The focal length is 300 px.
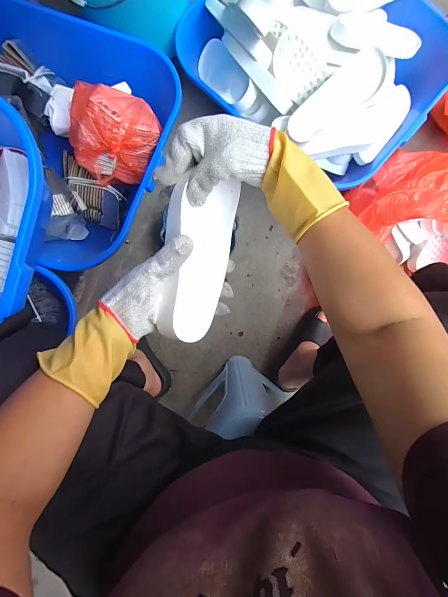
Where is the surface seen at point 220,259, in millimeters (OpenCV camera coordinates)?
(-4, -54, 411)

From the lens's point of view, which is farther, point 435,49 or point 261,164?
point 435,49

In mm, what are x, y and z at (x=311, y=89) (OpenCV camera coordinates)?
(202, -483, 685)

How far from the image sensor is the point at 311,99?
665 mm

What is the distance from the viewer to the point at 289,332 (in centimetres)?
84.8

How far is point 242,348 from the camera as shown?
849 mm

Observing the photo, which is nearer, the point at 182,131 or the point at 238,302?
the point at 182,131

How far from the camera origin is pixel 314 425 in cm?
43.9

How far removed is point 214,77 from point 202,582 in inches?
37.53

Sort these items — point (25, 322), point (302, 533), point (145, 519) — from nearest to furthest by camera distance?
point (302, 533) → point (145, 519) → point (25, 322)

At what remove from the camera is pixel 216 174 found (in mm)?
335

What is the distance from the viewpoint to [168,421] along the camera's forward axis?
47.3cm

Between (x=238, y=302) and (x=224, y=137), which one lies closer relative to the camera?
(x=224, y=137)

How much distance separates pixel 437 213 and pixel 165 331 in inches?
26.86

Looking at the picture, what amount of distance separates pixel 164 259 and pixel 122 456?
250 millimetres

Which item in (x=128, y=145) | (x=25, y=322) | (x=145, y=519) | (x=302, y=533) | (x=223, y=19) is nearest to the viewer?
(x=302, y=533)

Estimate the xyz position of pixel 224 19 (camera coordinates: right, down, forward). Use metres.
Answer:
(0.002, -0.643, 0.685)

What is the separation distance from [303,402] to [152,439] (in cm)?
23.5

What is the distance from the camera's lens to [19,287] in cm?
44.4

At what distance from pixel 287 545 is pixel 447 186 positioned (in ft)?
2.655

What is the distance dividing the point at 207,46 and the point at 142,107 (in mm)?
309

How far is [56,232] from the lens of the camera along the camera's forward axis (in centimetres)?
70.8

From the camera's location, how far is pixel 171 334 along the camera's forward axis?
36.0 centimetres
